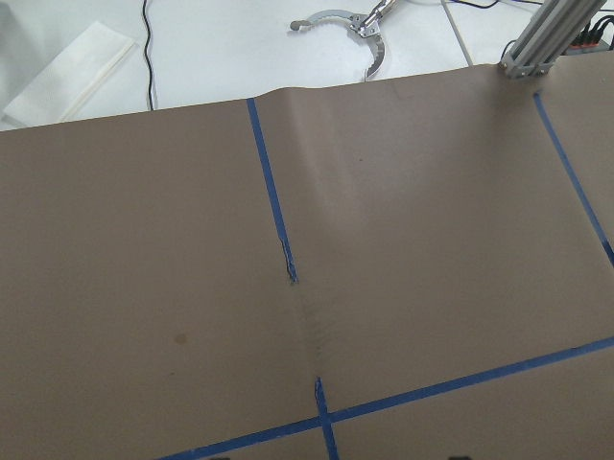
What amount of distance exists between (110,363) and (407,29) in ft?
2.33

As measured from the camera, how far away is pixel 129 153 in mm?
541

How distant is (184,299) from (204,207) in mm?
111

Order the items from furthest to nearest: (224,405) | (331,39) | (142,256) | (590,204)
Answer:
(331,39), (590,204), (142,256), (224,405)

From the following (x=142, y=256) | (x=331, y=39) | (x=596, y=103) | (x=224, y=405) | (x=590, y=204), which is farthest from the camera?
(x=331, y=39)

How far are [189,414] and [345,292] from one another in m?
0.21

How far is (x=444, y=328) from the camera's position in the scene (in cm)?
50.4

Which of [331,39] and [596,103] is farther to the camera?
[331,39]

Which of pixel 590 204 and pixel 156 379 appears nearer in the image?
pixel 156 379

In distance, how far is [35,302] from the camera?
0.47m

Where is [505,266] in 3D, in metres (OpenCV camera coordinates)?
(0.238, 0.041, 0.537)

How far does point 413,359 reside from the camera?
1.603 ft

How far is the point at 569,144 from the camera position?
0.61 metres

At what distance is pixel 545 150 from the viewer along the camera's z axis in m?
0.60

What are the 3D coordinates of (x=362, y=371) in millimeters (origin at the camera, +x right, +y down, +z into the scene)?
(59, 149, 479)

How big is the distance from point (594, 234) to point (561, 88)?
225 millimetres

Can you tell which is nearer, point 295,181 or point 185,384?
point 185,384

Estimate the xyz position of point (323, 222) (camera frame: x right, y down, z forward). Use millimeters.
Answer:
(20, -12, 534)

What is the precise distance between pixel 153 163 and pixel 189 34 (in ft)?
1.05

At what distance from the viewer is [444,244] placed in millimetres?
540

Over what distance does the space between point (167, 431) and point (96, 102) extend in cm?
49.5

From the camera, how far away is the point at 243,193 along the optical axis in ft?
1.76

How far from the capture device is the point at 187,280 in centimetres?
49.4
